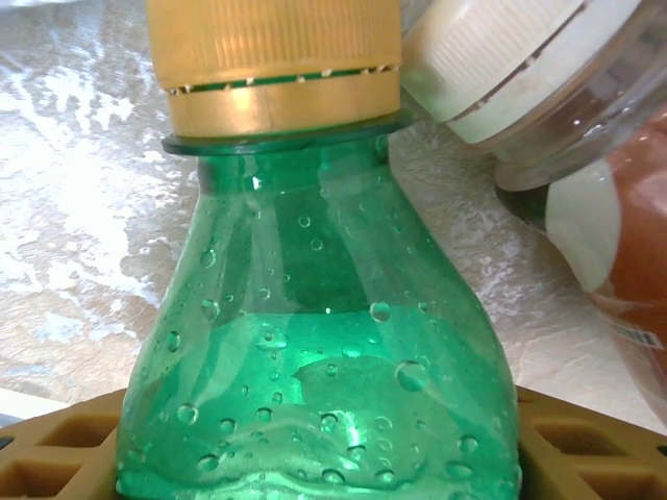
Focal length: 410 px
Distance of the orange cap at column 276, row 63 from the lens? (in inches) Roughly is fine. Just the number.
2
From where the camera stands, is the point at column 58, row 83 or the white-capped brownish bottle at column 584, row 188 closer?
white-capped brownish bottle at column 584, row 188
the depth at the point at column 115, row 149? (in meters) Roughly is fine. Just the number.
0.08
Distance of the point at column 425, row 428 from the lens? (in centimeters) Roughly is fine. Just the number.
5
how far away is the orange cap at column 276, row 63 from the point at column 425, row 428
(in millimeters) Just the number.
52
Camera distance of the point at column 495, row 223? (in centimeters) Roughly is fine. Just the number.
9
